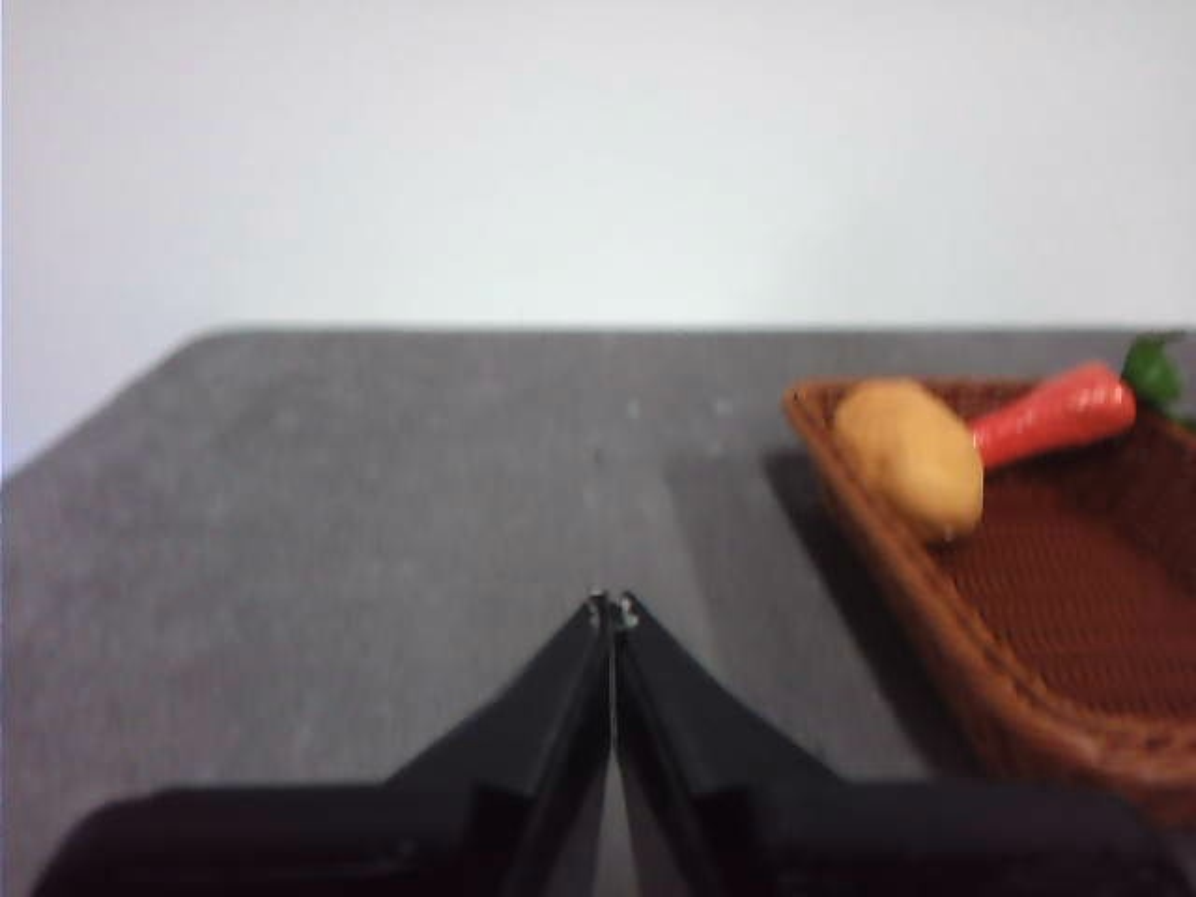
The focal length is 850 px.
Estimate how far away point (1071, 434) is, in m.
0.445
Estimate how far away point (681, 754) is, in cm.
8.3
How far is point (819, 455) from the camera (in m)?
0.397
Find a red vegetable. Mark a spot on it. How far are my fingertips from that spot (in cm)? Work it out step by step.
Where the fingertips would meet: at (611, 621), depth ≈ 13.3 cm
Red vegetable: at (1058, 410), depth ≈ 44.3 cm
Forward = object depth - fingertip depth = 44.3 - 13.3 = 31.0 cm
Right of the fingertips ≈ 23.2 cm
Down from the fingertips ≈ -4.7 cm
Total distance = sqrt(forward^2 + right^2 + down^2) = sqrt(31.0^2 + 23.2^2 + (-4.7)^2) = 39.0 cm
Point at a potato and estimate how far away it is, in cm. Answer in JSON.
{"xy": [911, 456], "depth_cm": 38.8}
